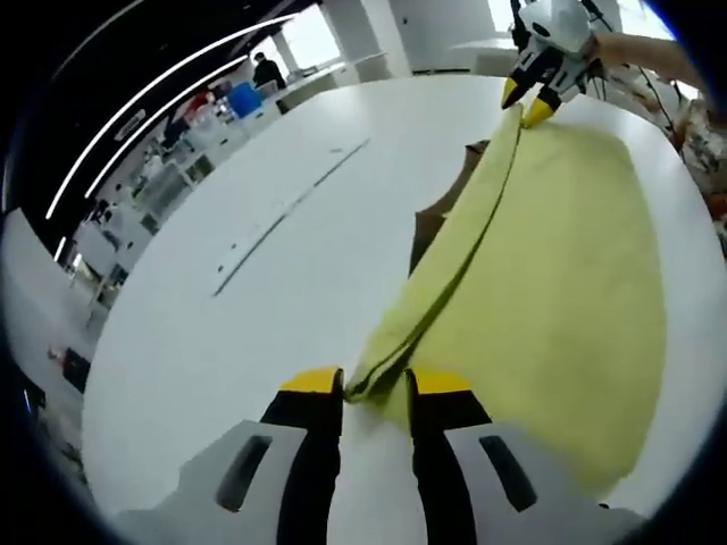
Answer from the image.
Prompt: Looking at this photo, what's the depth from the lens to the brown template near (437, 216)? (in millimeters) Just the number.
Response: 185

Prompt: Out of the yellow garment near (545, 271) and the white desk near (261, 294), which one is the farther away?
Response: white desk

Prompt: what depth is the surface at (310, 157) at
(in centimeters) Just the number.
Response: 35.3

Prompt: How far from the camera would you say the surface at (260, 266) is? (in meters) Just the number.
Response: 0.228

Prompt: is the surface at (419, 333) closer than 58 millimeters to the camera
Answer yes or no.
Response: no

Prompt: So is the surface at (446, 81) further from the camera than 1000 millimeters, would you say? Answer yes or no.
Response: no

